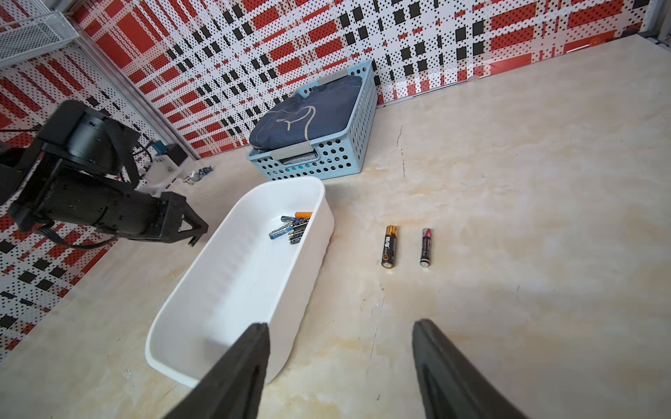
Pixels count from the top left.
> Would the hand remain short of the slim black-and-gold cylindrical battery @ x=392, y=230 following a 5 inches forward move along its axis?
Yes
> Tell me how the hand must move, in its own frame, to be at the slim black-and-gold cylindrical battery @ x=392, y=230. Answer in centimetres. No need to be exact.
6 centimetres to the right, 6 centimetres down and 18 centimetres forward
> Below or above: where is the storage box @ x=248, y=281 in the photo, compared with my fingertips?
Above
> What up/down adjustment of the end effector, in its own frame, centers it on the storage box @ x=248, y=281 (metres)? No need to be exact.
0.15 metres down
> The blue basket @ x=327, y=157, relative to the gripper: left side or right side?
Left
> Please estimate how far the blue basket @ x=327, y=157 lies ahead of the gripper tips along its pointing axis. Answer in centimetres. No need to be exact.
33 centimetres
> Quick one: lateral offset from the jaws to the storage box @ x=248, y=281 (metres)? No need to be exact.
0.13 metres to the left
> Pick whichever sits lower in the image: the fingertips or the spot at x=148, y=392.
The spot at x=148, y=392
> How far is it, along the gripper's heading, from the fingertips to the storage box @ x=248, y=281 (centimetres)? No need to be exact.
19 centimetres
